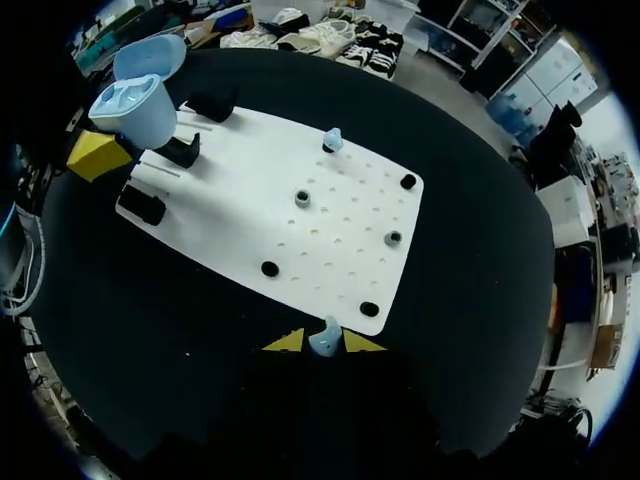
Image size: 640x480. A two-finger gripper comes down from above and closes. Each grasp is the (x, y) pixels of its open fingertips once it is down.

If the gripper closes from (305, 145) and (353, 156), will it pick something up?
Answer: Yes

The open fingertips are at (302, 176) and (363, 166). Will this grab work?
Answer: No

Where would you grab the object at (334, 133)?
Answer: [[307, 149], [350, 159]]

